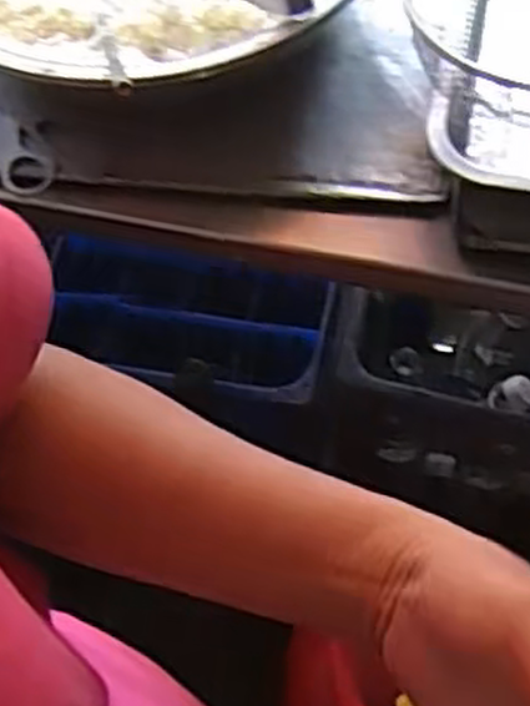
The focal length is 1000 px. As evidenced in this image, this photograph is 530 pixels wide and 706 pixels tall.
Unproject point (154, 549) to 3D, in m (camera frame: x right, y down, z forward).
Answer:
(-0.039, 0.070, 0.365)

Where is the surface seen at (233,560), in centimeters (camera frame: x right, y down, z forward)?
(-1.0, 7.2, 35.4)

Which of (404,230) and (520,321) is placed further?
(520,321)

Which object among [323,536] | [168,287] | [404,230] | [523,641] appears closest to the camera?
[523,641]

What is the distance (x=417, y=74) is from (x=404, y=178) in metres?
0.078

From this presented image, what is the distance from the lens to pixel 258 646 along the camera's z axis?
1.101 metres

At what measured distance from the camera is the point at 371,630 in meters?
0.335

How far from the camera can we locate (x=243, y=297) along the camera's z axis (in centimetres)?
86.5

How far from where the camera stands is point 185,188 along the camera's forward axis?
23.19 inches

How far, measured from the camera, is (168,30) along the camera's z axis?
2.052 ft

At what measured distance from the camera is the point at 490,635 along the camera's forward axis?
0.291 metres

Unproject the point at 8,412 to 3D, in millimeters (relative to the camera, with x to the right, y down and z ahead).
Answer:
(-88, 20, 352)

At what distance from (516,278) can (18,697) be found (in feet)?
1.247

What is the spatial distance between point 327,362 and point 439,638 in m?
0.518

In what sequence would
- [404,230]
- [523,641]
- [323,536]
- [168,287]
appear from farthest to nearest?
1. [168,287]
2. [404,230]
3. [323,536]
4. [523,641]

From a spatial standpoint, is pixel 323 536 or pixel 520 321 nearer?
pixel 323 536

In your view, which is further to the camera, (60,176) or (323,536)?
(60,176)

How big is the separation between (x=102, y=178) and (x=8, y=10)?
12.5 cm

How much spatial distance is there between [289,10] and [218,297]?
359mm

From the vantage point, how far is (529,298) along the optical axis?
1.862 feet

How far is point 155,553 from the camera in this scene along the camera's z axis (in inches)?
14.42

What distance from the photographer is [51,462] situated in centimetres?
35.6

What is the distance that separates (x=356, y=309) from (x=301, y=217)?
0.227m
